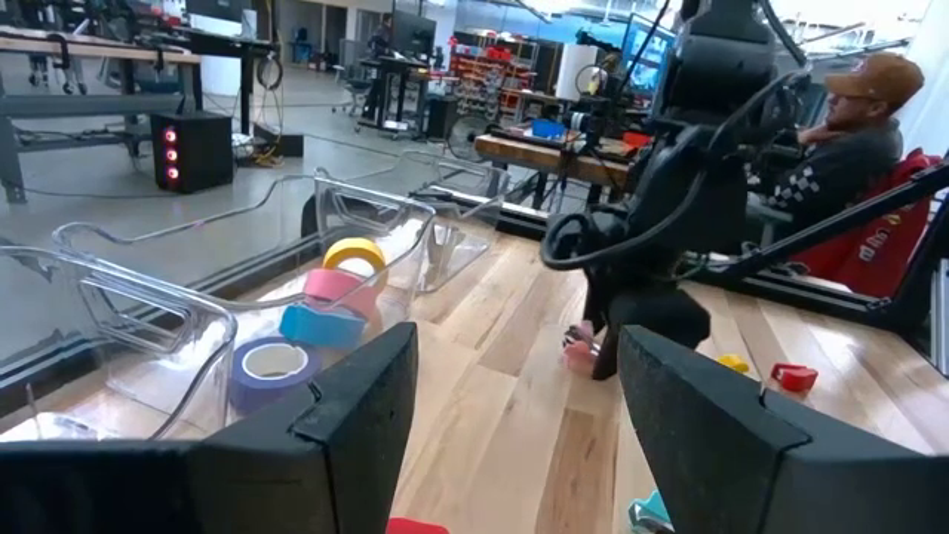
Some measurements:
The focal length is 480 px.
What horizontal direction in the frame should the purple tape roll at <275, 364> be shifted so that it lines up with the gripper?
Answer:
right
Based on the image, should the gripper go right or left to steer clear of the blue tape roll at <328, 328>?
Answer:
right
